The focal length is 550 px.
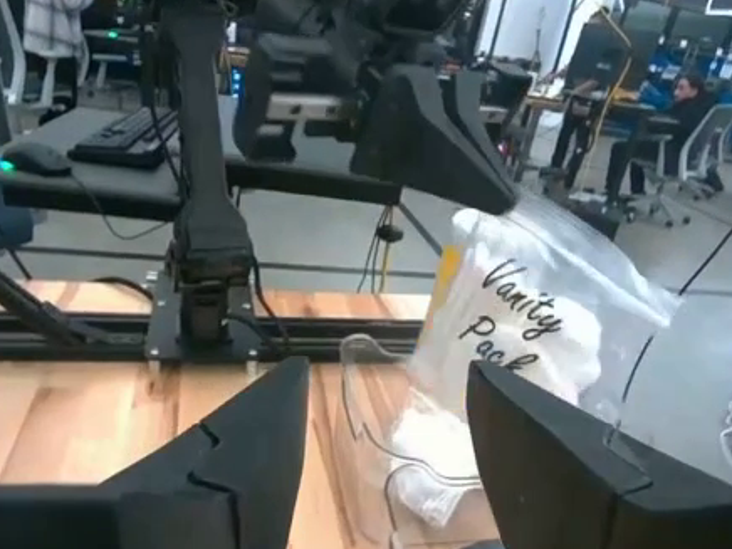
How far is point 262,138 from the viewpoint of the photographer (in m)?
0.243

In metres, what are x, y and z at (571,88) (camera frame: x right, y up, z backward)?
(1.733, 1.574, -4.665)

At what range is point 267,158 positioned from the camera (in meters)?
0.256

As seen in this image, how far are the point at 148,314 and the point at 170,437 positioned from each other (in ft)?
0.646

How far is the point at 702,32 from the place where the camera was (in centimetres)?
493.5

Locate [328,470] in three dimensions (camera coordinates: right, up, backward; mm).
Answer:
(-36, -184, -505)

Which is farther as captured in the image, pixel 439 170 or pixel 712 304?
pixel 712 304

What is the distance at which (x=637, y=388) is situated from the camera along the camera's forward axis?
2406 mm

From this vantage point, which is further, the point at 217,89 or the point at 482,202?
the point at 217,89

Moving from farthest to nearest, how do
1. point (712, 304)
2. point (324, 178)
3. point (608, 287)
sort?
point (712, 304) → point (324, 178) → point (608, 287)

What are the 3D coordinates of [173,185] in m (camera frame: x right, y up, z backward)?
(-0.339, 0.156, -0.949)

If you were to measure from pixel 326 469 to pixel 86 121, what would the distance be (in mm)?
1051

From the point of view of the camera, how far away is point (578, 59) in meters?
4.622

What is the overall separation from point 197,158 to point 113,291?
26.8 cm

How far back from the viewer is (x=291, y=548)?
1.386 feet

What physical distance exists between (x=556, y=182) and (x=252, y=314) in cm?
474.8

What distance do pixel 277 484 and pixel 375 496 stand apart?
440mm

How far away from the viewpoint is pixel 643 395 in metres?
2.357

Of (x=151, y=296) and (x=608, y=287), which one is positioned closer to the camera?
(x=608, y=287)

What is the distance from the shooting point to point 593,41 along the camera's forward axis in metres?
4.524

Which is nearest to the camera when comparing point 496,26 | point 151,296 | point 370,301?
point 151,296

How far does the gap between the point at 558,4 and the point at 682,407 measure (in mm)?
3973

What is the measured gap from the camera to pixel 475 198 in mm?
255
